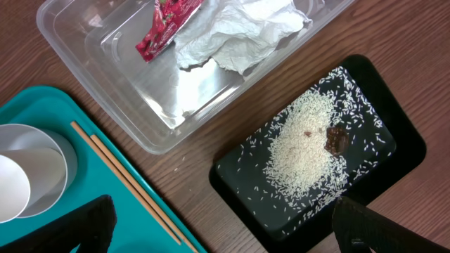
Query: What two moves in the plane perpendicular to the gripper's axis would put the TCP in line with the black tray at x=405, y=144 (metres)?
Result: It's 0.279 m right and 0.100 m down in the gripper's frame.
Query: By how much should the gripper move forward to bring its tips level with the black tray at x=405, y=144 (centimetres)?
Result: 23.5 cm or so.
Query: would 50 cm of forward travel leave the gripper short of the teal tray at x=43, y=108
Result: no
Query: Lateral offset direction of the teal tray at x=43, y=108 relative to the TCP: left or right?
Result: Looks like left.
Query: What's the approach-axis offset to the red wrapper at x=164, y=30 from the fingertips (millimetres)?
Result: About 239 mm along the axis.
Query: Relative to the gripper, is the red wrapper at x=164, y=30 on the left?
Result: yes
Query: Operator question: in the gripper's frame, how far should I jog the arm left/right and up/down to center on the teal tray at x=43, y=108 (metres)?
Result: In the gripper's own frame, pointing the fingers straight at the teal tray at x=43, y=108 calls for a shift of 0.256 m left and 0.040 m down.
